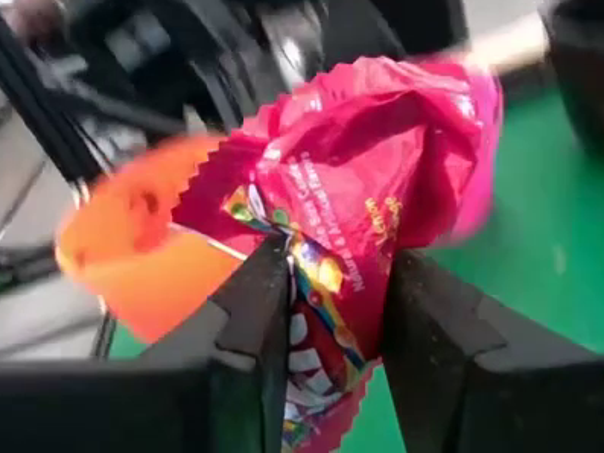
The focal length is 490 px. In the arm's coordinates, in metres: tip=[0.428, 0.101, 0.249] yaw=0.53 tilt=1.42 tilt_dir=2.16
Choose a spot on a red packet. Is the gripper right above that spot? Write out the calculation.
Red packet: at (317, 285)
Where the gripper would land: (325, 260)
Offset right in the image ≈ 0.001 m
Offset up in the image ≈ -0.019 m
Image right, in the arm's axes = (cos(yaw), sin(yaw)) = (cos(0.53), sin(0.53)) = (0.863, 0.506)
Image up, in the arm's axes = (-sin(yaw), cos(yaw)) = (-0.506, 0.863)
Move = offset right * image right + offset up * image up = 0.001 * (0.863, 0.506) + (-0.019) * (-0.506, 0.863) = (0.010, -0.016) m
Goal = tip + move = (0.428, 0.101) + (0.010, -0.016) = (0.438, 0.085) m
Length of the move = sqrt(0.010^2 + (-0.016)^2) = 0.019 m
Lined up (within 0.02 m)? 0.019 < 0.02, so yes
